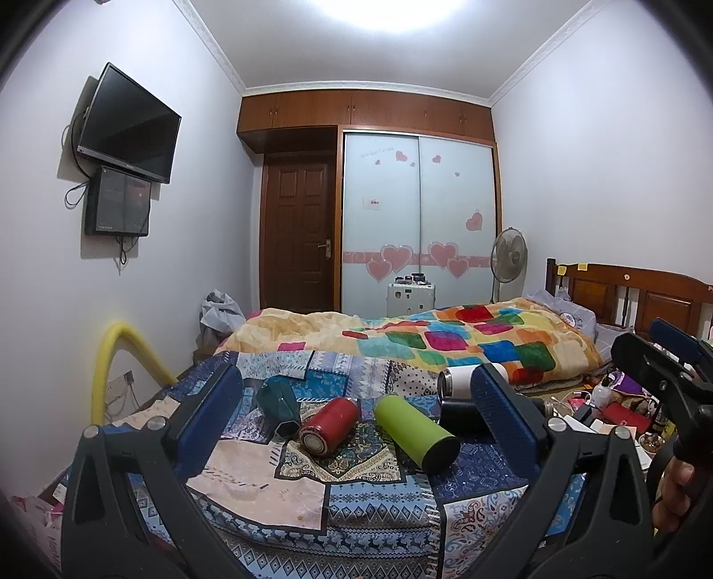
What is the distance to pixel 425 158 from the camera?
2.28 meters

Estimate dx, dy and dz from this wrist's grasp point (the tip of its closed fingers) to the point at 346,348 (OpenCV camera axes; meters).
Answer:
(-0.033, 0.152, 0.697)

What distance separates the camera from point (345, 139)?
2254 mm

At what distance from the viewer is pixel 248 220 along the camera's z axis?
280.4cm

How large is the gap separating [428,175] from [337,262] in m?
1.16

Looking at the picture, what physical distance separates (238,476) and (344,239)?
219.2cm

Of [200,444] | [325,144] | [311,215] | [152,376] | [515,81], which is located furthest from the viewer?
[311,215]

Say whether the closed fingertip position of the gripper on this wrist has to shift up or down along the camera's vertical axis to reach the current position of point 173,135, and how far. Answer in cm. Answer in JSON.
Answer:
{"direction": "up", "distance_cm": 90.9}

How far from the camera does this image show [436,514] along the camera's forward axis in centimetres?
22.5

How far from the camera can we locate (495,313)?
4.108 ft

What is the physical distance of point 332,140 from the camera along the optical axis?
8.270 feet

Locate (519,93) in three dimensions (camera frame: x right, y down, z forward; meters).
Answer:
(1.413, -1.690, 1.619)

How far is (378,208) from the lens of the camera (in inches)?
92.09

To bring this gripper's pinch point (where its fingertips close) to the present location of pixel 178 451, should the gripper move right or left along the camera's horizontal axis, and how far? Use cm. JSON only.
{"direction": "left", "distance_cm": 5.4}

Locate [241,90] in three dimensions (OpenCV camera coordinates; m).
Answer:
(-1.144, -1.947, 2.019)

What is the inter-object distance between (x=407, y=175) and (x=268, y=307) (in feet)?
6.75

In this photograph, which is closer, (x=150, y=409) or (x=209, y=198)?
(x=150, y=409)

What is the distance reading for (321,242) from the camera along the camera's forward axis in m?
2.95

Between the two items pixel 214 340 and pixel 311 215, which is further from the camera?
pixel 311 215

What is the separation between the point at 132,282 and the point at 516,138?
2971 mm

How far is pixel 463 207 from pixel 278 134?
1.92 meters

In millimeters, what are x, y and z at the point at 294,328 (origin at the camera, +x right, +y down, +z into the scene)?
(-240, 159, 1019)

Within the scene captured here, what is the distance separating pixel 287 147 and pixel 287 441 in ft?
9.87

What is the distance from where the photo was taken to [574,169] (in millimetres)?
1231

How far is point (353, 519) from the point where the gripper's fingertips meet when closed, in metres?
0.25

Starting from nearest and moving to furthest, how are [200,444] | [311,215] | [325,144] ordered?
[200,444] → [325,144] → [311,215]

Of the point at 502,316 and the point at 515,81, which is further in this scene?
the point at 515,81
